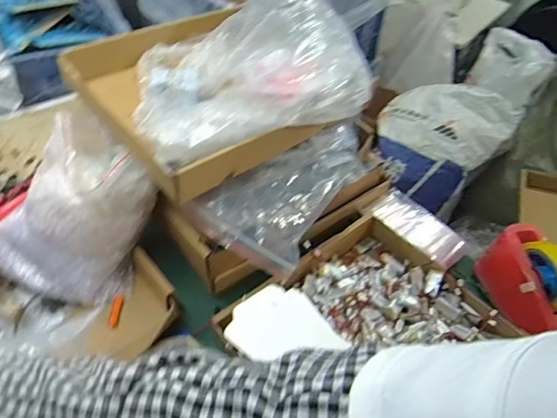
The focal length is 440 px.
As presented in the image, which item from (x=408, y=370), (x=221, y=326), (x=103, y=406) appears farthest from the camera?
(x=221, y=326)

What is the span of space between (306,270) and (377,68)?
1.565 metres

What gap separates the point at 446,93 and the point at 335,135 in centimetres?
90.7

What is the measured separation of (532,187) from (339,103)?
0.972 m

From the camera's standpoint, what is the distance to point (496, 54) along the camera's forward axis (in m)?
1.742

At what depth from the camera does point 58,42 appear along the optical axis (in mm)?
2067

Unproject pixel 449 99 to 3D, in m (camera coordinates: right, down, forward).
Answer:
(0.540, -0.350, 1.441)

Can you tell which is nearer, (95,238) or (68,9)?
(95,238)

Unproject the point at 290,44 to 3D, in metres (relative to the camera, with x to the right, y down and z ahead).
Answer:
(0.017, -0.243, 0.644)

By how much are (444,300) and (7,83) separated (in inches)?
53.12

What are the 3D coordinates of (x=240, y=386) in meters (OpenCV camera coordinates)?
(-0.020, 0.091, 0.225)

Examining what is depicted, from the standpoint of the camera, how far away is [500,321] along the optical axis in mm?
660

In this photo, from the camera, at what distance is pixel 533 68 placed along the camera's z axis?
1.557 m

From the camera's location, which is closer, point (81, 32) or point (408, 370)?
point (408, 370)

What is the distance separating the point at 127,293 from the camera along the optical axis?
675 mm

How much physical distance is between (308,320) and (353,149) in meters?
0.304

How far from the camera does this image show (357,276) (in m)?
0.711

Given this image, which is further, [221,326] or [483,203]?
[483,203]

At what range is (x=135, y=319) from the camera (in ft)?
2.149

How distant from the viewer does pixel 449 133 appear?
55.23 inches

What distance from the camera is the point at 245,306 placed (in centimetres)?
56.0

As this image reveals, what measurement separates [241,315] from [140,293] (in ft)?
0.693

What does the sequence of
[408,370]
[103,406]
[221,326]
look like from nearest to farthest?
[408,370]
[103,406]
[221,326]
